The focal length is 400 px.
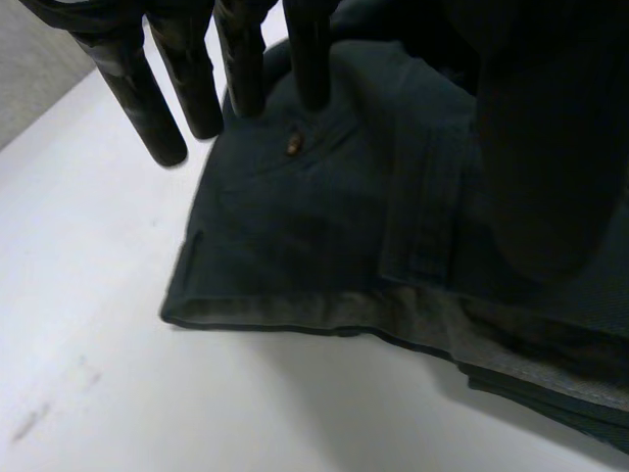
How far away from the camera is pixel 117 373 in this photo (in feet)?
0.812

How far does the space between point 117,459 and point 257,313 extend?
105 mm

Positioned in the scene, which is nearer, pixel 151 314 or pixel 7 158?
pixel 151 314

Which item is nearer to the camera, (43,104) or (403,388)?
(403,388)

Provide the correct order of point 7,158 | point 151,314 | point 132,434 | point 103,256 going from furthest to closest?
point 7,158 > point 103,256 > point 151,314 > point 132,434

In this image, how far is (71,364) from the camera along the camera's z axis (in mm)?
269

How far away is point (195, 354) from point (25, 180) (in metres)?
0.452

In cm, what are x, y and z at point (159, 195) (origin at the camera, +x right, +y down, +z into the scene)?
(-13.7, -3.6, 35.5)

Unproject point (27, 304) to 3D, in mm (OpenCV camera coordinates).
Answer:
(-243, 58, 338)

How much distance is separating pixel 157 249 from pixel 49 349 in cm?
10.3

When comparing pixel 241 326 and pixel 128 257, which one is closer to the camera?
pixel 241 326

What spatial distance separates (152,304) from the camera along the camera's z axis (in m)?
0.273

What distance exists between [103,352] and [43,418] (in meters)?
0.049

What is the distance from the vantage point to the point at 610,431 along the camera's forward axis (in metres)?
0.137

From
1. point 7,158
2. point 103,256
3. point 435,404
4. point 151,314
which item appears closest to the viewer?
point 435,404

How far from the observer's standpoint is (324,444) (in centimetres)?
17.5

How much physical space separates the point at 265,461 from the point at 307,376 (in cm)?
4.1

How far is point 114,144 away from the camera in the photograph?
0.467 metres

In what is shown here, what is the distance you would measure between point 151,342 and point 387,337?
0.496 feet

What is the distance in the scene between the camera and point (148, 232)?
1.078 feet

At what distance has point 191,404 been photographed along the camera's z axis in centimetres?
21.3

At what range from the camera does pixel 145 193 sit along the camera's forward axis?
1.208 feet

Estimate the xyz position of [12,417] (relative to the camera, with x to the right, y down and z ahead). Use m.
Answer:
(-0.197, 0.118, 0.261)
